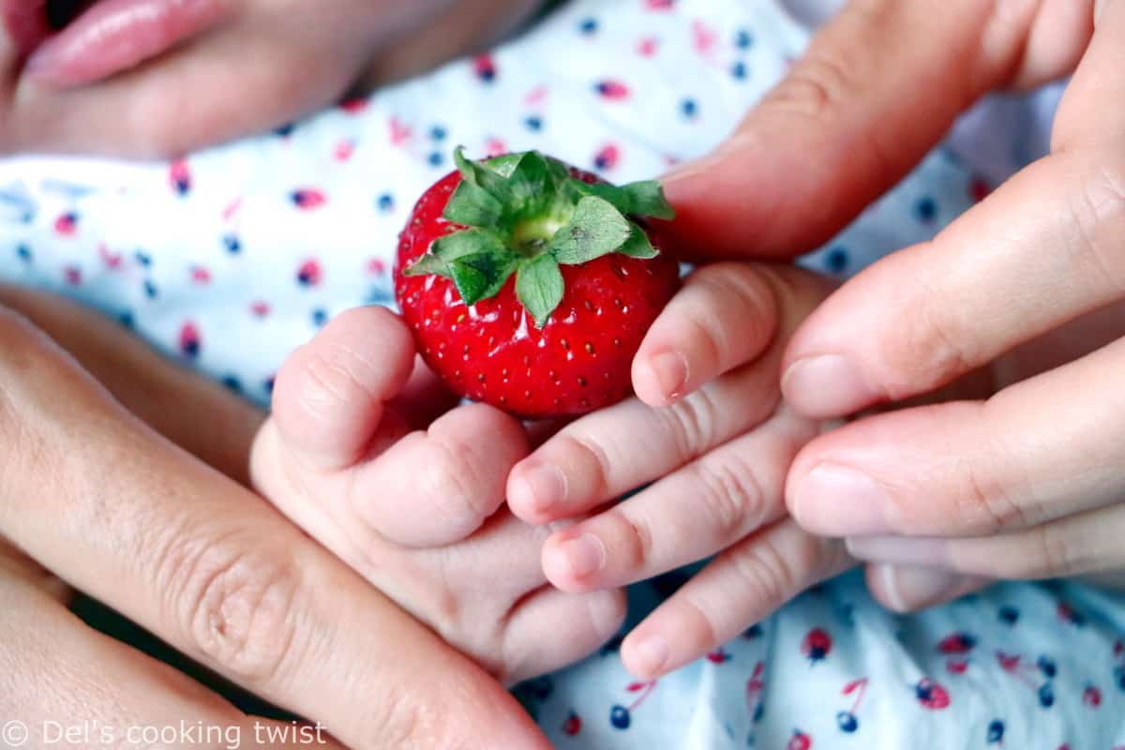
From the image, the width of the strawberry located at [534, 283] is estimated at 0.033 m.
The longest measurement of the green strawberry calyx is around 0.033 m.
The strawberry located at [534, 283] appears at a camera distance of 0.187 m.
